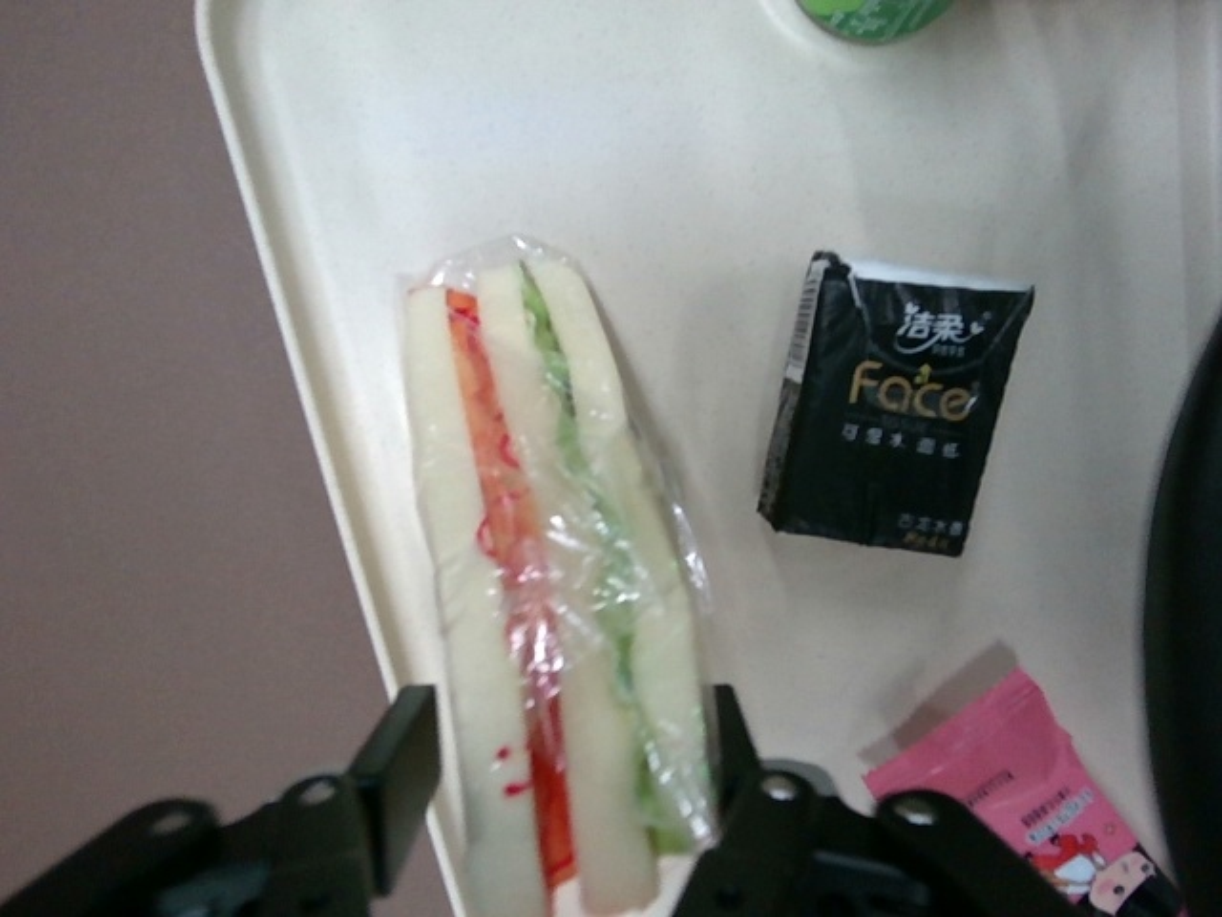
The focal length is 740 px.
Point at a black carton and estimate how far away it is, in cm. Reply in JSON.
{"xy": [898, 426], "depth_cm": 17.8}
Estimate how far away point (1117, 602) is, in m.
0.221
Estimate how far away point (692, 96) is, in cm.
18.8
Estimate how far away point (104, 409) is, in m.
0.202
